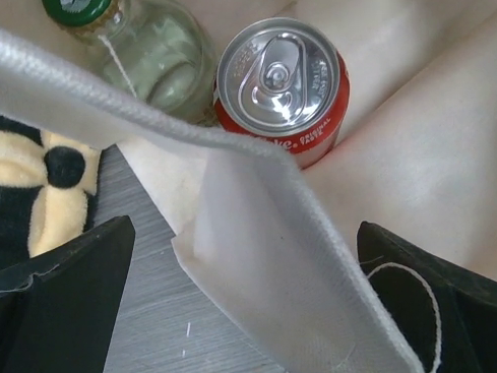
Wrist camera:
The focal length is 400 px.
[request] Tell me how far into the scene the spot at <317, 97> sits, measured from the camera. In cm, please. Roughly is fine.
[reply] 17
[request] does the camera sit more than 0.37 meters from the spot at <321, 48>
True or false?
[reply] false
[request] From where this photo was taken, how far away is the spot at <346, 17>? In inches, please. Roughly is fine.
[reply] 11
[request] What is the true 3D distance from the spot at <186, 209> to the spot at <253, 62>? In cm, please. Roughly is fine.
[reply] 15
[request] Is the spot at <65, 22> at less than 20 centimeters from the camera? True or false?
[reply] true
